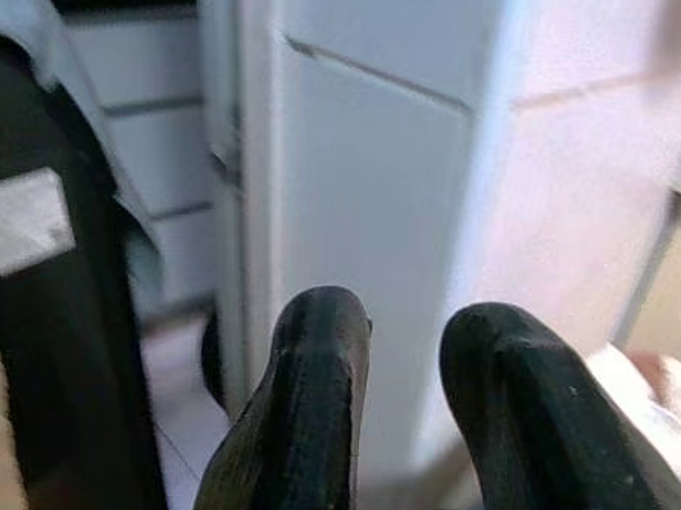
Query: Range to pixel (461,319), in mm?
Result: ~99 mm
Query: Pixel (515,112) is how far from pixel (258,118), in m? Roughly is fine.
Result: ~0.14 m
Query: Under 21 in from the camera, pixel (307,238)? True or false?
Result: true
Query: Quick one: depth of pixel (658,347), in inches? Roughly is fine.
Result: ~16 in
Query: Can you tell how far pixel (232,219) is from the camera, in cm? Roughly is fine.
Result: ~36 cm
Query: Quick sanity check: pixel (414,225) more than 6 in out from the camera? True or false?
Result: true
